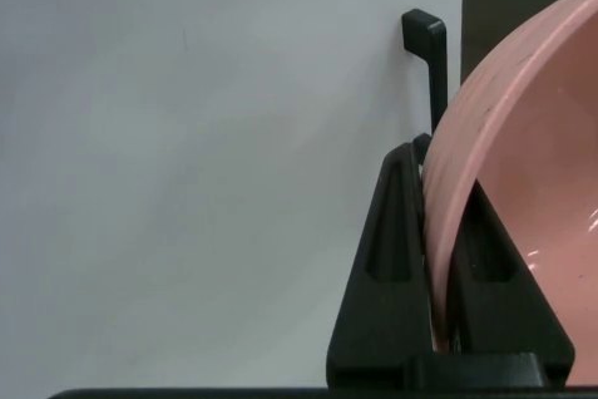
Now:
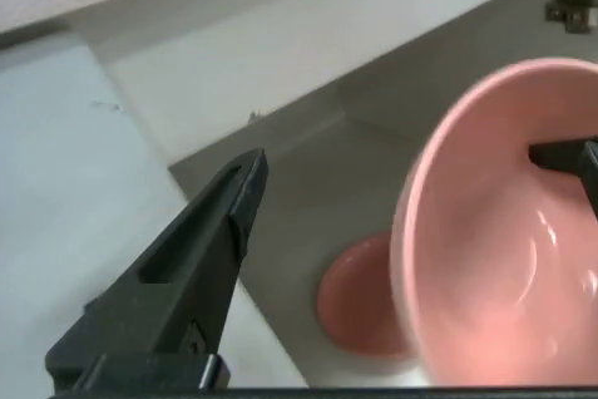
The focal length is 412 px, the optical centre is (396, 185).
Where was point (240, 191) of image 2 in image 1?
on the gripper
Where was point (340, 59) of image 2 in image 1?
out of view
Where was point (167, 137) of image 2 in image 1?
out of view
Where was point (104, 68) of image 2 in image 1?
out of view
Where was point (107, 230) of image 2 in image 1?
out of view
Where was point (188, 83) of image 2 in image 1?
out of view
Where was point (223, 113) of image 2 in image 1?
out of view
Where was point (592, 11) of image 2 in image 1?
out of view
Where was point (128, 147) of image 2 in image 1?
out of view
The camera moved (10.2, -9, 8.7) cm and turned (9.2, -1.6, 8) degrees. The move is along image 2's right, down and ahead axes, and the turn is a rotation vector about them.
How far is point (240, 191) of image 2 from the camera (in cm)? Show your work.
Same point in image 1: it moves with the camera, so can't triangulate
Estimated depth: about 10.4 cm
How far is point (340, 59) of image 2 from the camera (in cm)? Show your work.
Same point in image 1: out of view, so can't triangulate
Estimated depth: about 18.3 cm
